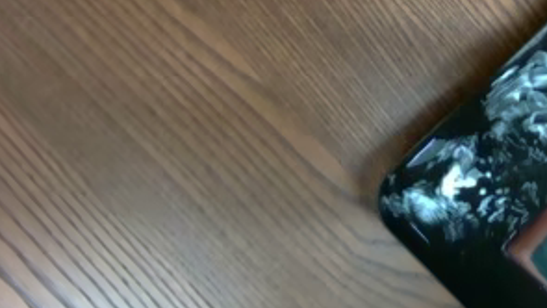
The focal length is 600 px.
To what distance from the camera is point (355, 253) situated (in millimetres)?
378

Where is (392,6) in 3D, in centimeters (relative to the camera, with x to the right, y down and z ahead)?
(7.2, -9.0, 36.4)

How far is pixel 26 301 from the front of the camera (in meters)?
0.401

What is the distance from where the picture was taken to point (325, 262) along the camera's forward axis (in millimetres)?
381

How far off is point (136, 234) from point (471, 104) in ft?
0.724

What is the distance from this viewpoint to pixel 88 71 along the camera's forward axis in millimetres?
386

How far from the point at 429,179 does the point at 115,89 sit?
0.641ft

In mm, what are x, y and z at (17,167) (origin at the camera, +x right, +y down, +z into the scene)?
(-148, 9, 395)

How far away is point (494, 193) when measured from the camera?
14.31 inches

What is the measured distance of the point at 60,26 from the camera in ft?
1.265

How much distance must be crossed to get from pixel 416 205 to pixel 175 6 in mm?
187

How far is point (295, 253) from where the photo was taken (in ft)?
1.254

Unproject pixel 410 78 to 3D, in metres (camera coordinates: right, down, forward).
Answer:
(0.085, -0.047, 0.366)

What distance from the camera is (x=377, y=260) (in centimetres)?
37.7

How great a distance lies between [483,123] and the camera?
360mm

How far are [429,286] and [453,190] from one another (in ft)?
0.213

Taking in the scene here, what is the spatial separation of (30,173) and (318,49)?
7.33 inches

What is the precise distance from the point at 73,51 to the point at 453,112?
0.228 meters
